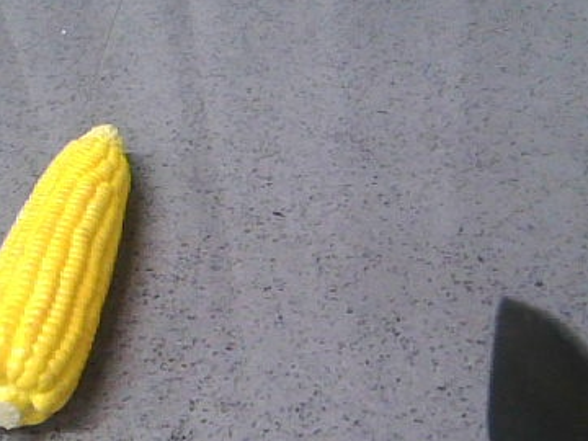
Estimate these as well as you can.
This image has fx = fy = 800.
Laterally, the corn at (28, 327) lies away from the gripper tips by 8.0 cm to the left.
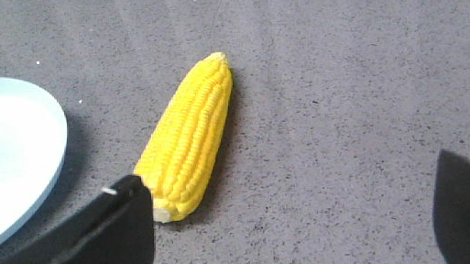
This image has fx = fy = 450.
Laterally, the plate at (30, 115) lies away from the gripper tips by 23.9 cm to the left.
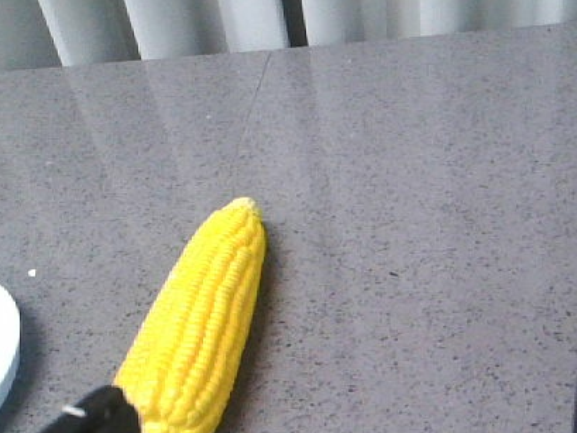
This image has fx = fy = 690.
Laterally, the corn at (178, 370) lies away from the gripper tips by 7.9 cm to the left.
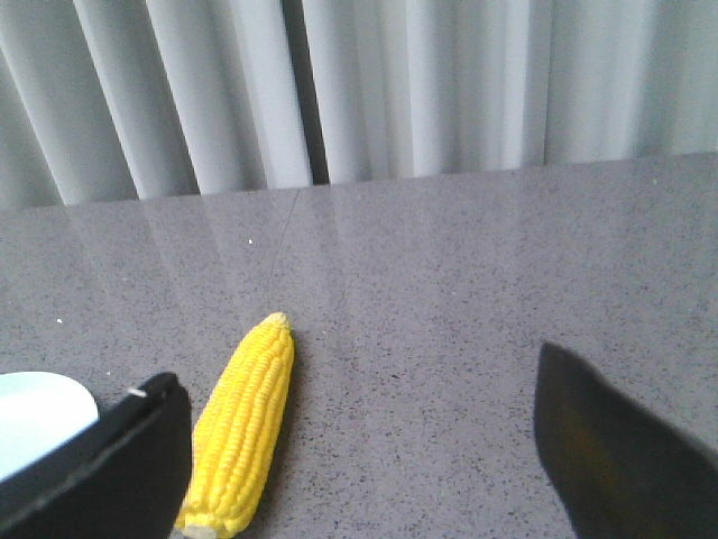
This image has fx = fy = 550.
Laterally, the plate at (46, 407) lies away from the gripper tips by 23.2 cm to the left.
